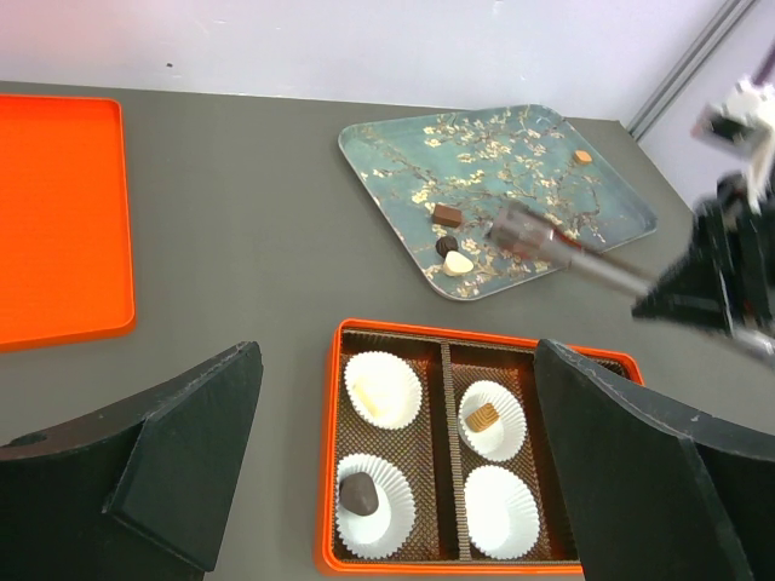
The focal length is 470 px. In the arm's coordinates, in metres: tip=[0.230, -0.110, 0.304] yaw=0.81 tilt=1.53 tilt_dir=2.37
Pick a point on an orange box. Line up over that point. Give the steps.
Orange box: at (625, 363)
Where the gripper would land: (298, 532)
Error right in the picture ≈ 0.315 m
Error up in the picture ≈ 0.170 m
Picture right, in the arm's axes = (cos(yaw), sin(yaw)) = (cos(0.81), sin(0.81)) = (0.689, 0.724)
Picture up, in the arm's axes = (-sin(yaw), cos(yaw)) = (-0.724, 0.689)
Move = error right * picture right + error up * picture up = 0.315 * (0.689, 0.724) + 0.170 * (-0.724, 0.689) = (0.094, 0.345) m
New position = tip + move = (0.230, -0.110) + (0.094, 0.345) = (0.324, 0.235) m
Distance to move = sqrt(0.094^2 + 0.345^2) = 0.358 m
Lined up before moving (within 0.02 m)? 0.358 >= 0.02, so no
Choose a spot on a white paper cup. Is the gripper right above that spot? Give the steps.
White paper cup: at (375, 535)
Where the gripper would land: (298, 532)
Error right in the picture ≈ 0.060 m
Error up in the picture ≈ -0.001 m
Picture right, in the arm's axes = (cos(yaw), sin(yaw)) = (cos(0.81), sin(0.81)) = (0.689, 0.724)
Picture up, in the arm's axes = (-sin(yaw), cos(yaw)) = (-0.724, 0.689)
Move = error right * picture right + error up * picture up = 0.060 * (0.689, 0.724) + (-0.001) * (-0.724, 0.689) = (0.042, 0.043) m
New position = tip + move = (0.230, -0.110) + (0.042, 0.043) = (0.272, -0.067) m
Distance to move = sqrt(0.042^2 + 0.043^2) = 0.060 m
Lined up (within 0.02 m)? 0.060 >= 0.02, so no
